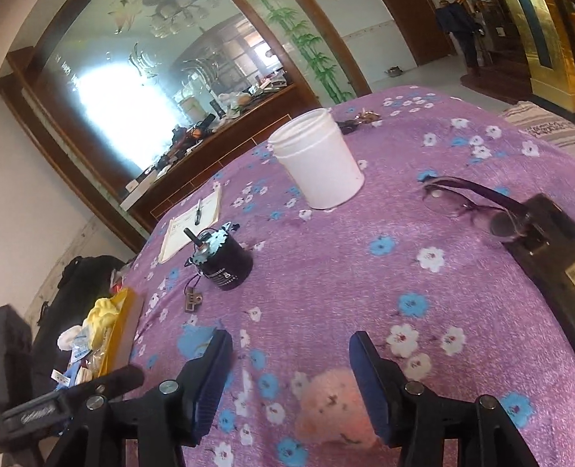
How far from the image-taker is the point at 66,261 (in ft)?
4.221

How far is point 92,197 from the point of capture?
4.703 feet

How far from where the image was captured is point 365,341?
0.097m

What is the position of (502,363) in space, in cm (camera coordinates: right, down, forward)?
(12.7, 7.0, 10.1)

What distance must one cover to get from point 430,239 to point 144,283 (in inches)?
21.42

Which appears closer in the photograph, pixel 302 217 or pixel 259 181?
pixel 302 217

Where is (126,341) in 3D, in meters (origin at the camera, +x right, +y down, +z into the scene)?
(-0.269, 0.169, 0.349)

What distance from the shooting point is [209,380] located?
0.257 ft

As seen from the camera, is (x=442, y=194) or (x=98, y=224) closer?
(x=442, y=194)

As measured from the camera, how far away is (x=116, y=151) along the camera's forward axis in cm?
142.9

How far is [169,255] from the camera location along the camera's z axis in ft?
1.734

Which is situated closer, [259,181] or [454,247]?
[454,247]

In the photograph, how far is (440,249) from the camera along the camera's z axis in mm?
191

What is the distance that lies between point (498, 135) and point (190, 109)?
1413 mm

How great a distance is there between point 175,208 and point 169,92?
2.804 feet

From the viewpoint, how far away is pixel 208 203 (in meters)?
0.616
